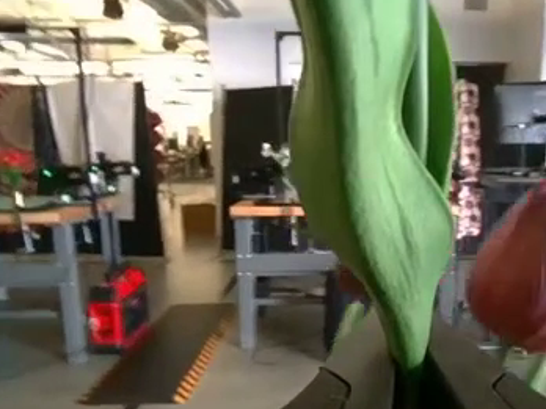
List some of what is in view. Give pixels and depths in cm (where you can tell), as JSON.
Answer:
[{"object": "maroon tulip", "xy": [542, 260]}, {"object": "long leaf", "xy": [367, 140], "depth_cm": 6.6}]

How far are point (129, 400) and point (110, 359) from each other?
0.510 m

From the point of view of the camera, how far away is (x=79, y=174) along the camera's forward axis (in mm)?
3153

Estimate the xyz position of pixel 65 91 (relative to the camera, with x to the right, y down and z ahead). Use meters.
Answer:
(-1.357, -0.743, 3.703)

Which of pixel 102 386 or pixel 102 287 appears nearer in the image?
pixel 102 386

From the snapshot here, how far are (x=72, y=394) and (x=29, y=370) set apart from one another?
1.435ft

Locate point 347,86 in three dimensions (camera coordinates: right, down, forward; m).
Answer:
(0.009, -0.015, 0.064)

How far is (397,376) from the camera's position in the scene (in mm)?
75

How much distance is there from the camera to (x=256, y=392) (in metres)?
2.437

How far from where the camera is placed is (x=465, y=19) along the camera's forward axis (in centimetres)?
455.8

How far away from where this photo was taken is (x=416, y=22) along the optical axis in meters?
0.068

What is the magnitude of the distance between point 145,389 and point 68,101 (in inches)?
82.63

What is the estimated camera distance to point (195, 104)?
16.966ft

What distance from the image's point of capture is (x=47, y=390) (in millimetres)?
2607

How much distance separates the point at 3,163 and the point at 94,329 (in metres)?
1.016

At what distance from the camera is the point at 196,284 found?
4152mm

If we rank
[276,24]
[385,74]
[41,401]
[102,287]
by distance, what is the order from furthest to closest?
1. [276,24]
2. [102,287]
3. [41,401]
4. [385,74]

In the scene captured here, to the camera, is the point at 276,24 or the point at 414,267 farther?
the point at 276,24
